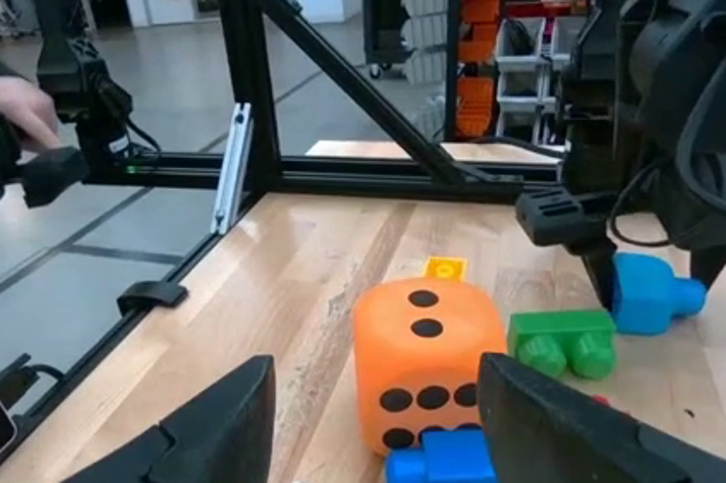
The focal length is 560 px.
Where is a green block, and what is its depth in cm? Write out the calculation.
Position in the image: (560, 339)
Edges: (559, 310), (562, 370)
Apparent size = sqrt((562 - 559)**2 + (370 - 310)**2) = 60 px
Physical size ~ 4.0 cm
Distance from the camera = focal length * physical size / apparent size = 560 * 4.0 / 60 = 37.3 cm
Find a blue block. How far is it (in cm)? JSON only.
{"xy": [442, 475], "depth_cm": 27.4}
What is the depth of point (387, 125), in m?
0.586
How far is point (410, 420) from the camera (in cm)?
29.3
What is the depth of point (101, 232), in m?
2.548
